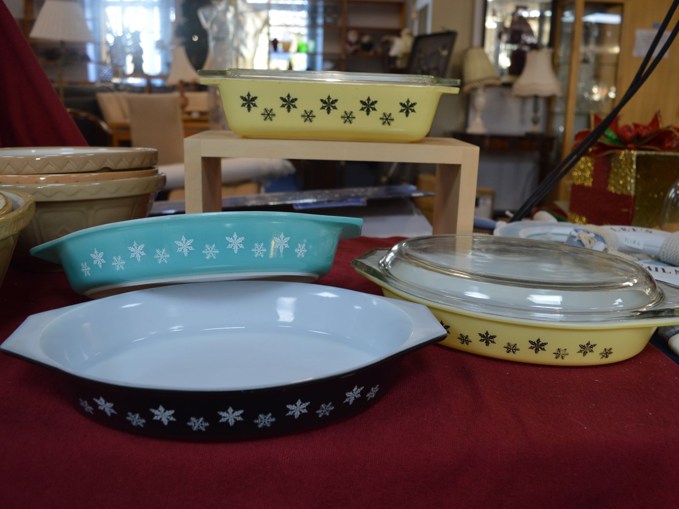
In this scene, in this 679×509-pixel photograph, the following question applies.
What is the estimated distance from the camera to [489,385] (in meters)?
0.36

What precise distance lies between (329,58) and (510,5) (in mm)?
2108

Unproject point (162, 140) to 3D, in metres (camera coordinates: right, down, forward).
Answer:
(-0.91, -0.59, 2.90)

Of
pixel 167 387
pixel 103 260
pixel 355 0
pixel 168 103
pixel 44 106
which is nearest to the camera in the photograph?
pixel 167 387

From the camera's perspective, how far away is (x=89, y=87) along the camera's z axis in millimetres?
4889

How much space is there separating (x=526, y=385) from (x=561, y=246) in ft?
0.63

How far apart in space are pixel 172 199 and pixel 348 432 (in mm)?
2092

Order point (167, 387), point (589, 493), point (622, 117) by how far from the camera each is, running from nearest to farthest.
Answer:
point (167, 387)
point (589, 493)
point (622, 117)

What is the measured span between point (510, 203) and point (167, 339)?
390 centimetres

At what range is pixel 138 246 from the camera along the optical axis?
379 millimetres

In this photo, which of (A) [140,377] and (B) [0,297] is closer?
(A) [140,377]

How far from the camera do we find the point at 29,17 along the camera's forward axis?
18.2 feet

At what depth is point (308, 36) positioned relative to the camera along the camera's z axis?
17.6ft

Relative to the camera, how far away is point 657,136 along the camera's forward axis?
99cm

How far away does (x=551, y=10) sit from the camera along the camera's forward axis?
362 centimetres

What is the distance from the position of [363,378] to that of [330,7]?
551cm

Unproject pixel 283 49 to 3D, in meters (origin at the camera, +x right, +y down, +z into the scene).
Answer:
(-0.52, -1.93, 5.25)

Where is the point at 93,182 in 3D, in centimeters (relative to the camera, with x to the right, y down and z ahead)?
(-24, -7, 54)

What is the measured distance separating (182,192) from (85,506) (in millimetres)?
2193

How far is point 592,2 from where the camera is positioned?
3.37 m

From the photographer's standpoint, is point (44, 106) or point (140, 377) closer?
point (140, 377)

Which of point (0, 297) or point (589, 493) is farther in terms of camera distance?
point (0, 297)

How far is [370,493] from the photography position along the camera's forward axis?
29 centimetres
